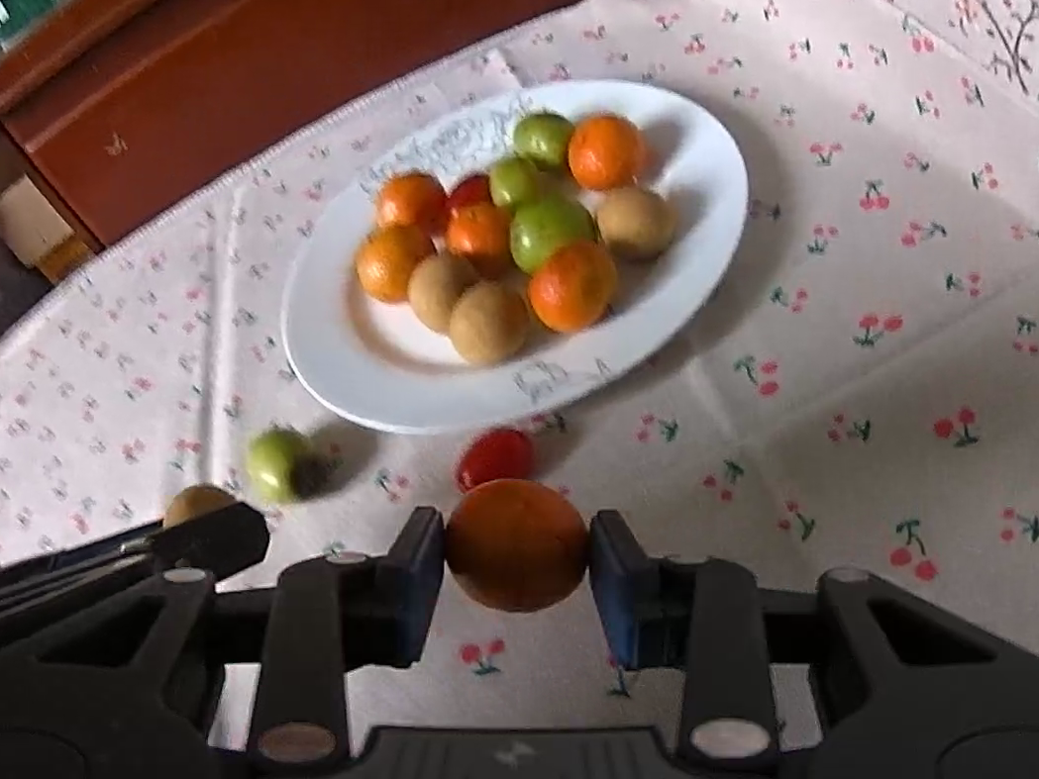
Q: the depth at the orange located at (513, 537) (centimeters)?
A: Approximately 13.3cm
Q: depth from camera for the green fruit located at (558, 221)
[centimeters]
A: Approximately 26.8cm
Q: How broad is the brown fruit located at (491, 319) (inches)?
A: Approximately 1.1in
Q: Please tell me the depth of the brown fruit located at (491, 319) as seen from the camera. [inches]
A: Approximately 10.0in
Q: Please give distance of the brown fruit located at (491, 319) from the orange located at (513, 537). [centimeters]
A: Approximately 13.0cm
